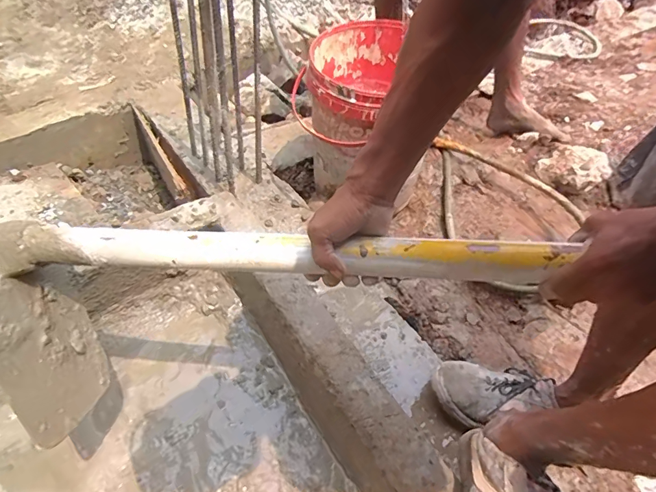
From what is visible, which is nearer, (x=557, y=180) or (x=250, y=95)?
(x=557, y=180)

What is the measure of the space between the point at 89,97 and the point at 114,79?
0.411ft

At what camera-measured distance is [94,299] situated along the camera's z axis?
29.87 inches

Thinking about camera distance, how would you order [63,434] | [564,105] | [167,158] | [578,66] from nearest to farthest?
1. [63,434]
2. [167,158]
3. [564,105]
4. [578,66]

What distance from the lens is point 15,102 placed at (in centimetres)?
123.1

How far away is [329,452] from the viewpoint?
695mm

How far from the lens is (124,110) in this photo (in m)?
1.27

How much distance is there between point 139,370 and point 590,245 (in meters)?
0.74

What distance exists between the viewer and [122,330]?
2.674 feet

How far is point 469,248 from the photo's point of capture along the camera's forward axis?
423mm

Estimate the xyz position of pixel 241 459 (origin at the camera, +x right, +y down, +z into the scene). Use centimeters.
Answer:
(-14.6, 35.5, 68.1)

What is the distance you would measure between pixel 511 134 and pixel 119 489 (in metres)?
1.27

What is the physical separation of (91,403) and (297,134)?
0.88 metres

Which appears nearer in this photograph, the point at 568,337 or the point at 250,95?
the point at 568,337

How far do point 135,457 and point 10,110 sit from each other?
1139 millimetres

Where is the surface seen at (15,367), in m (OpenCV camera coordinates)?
(-0.357, 0.139, 0.452)

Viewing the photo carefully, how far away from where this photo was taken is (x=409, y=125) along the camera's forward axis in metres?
0.38

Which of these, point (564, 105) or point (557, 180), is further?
point (564, 105)

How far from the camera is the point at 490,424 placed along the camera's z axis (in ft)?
1.95

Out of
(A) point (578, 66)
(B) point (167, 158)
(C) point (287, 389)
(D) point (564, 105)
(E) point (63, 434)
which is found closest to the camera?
(E) point (63, 434)

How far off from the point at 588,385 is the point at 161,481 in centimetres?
68.1

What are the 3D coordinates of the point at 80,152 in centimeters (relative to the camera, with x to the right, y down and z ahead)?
(-77.1, -28.8, 124.1)

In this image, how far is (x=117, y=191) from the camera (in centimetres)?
128.9
